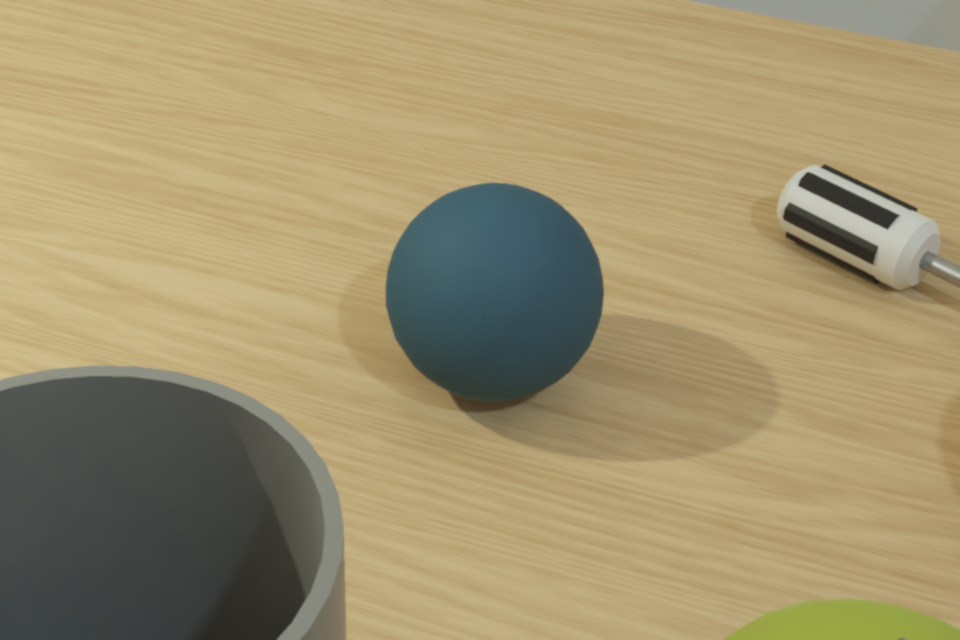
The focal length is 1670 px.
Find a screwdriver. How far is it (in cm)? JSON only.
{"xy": [862, 228], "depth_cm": 49.4}
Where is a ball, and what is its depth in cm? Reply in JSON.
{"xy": [494, 292], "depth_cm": 41.7}
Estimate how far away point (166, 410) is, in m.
0.303
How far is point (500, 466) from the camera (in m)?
0.435
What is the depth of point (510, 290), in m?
0.417
